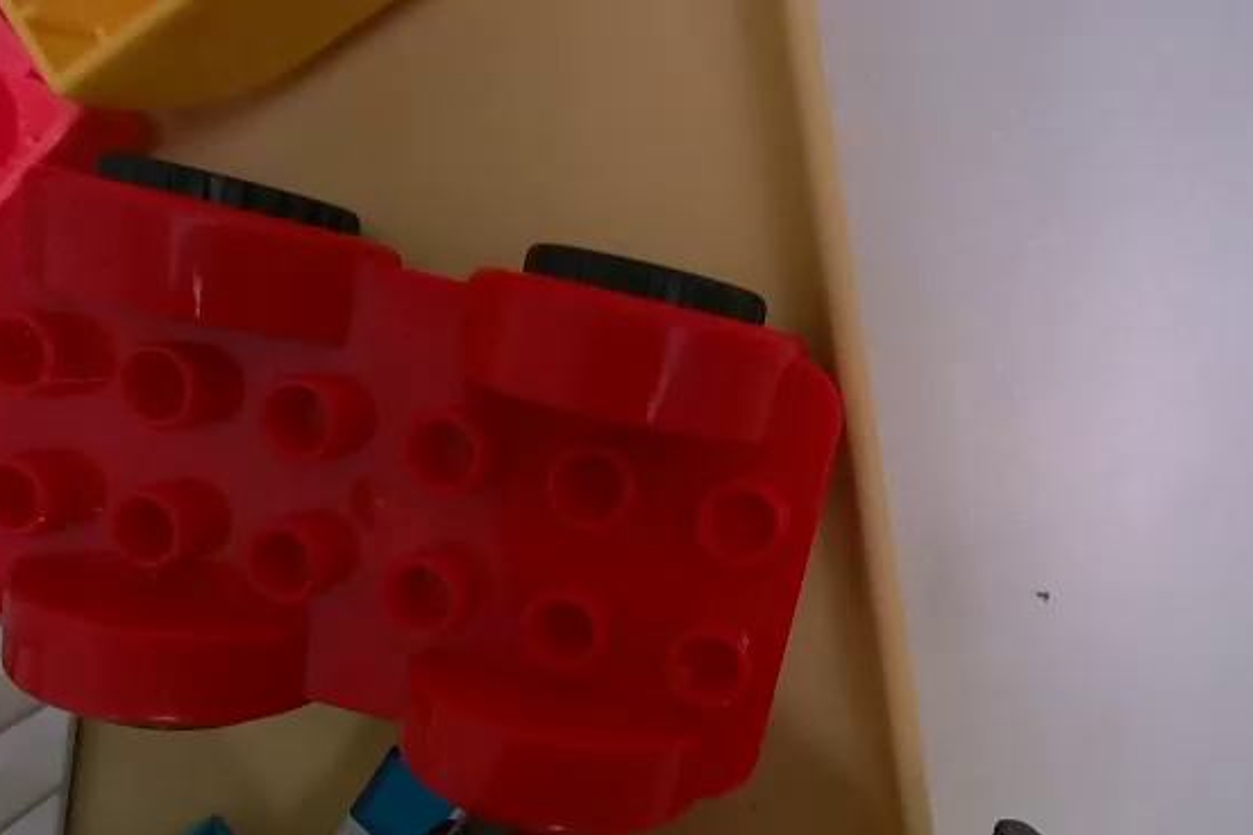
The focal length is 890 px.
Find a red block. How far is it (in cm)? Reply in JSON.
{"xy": [502, 511], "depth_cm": 9.5}
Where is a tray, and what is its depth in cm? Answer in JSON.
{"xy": [652, 130], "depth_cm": 10.6}
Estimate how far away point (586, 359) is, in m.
0.082
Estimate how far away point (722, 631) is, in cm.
9.3
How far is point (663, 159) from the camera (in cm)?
10.7
